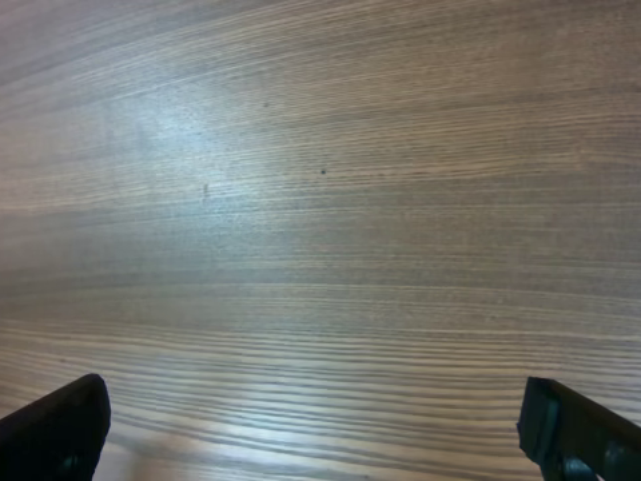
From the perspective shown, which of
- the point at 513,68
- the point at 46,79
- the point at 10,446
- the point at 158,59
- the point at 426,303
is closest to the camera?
the point at 10,446

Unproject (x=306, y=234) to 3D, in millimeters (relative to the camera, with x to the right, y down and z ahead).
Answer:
(-12, -5, 370)

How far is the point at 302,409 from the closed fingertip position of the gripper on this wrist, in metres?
0.32

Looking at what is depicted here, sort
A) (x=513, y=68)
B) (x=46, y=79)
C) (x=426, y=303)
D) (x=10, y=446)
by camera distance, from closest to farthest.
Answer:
(x=10, y=446) < (x=513, y=68) < (x=426, y=303) < (x=46, y=79)

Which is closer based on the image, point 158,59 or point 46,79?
point 158,59

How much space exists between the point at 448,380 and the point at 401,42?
26.7 cm

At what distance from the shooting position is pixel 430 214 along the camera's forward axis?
1.102 ft

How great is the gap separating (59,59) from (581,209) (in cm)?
48.6

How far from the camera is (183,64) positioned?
0.39 meters

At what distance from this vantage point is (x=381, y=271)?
1.162 ft

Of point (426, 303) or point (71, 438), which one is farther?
point (426, 303)

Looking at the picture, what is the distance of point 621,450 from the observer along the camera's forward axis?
2.62 inches

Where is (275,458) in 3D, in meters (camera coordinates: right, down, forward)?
(-0.042, 0.207, 0.411)

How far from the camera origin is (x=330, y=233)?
0.36 metres

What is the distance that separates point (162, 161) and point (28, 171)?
6.73 inches

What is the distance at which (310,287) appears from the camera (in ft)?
1.23

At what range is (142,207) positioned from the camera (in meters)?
0.42

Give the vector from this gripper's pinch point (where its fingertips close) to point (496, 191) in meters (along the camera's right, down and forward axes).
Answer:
(0.130, -0.071, 0.224)

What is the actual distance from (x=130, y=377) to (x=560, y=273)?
16.37 inches

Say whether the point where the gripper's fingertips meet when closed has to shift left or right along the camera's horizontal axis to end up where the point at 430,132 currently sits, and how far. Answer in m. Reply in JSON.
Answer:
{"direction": "right", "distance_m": 0.083}

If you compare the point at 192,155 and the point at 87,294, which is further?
the point at 87,294

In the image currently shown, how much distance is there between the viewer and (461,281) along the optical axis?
33.5cm

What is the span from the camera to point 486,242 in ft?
1.07

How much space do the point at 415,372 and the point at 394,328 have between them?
4.0cm

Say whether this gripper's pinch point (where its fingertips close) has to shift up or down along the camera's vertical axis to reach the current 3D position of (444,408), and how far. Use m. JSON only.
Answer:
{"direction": "down", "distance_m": 0.103}

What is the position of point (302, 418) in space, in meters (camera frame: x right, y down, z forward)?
(-0.016, 0.163, 0.396)

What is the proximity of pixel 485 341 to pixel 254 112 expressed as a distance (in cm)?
26.5
